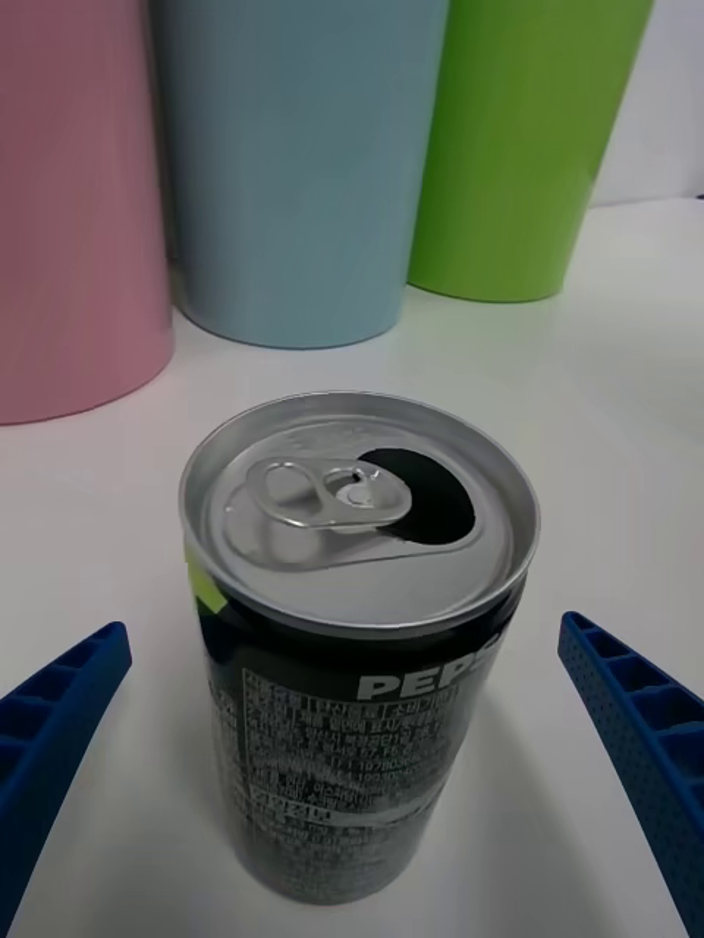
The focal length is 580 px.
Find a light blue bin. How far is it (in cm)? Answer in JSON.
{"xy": [297, 167], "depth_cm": 27.8}
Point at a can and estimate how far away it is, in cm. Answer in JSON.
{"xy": [351, 601], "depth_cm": 7.3}
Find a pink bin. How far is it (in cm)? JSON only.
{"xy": [84, 287], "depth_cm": 24.5}
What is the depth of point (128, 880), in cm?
12.9
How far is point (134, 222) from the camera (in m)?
0.256
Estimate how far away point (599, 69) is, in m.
0.338
